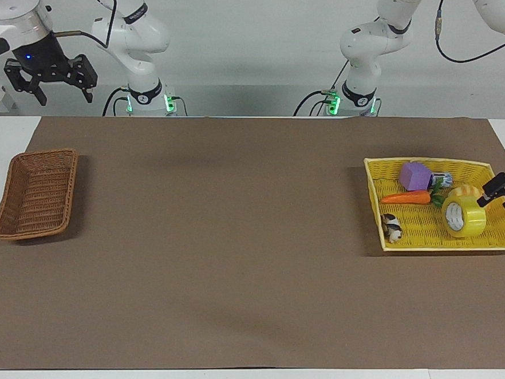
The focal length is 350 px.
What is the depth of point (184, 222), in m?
0.996
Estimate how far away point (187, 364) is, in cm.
78.4
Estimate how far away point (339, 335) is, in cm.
82.3
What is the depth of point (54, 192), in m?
1.032
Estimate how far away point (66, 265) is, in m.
0.918
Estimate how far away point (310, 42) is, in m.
1.708
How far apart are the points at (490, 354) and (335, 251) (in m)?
0.406
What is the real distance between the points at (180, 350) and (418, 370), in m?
0.532
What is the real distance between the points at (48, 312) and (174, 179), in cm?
47.4
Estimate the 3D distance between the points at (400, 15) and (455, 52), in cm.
99.7
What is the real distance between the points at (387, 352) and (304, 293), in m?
0.221
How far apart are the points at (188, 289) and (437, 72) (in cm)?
173.5
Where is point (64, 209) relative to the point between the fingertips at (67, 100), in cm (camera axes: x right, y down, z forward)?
-12.7, 24.2, 23.6
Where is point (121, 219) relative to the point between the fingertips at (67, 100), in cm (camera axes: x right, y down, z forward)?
1.3, 27.3, 28.1
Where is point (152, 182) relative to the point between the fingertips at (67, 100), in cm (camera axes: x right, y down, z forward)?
8.0, 16.9, 35.9
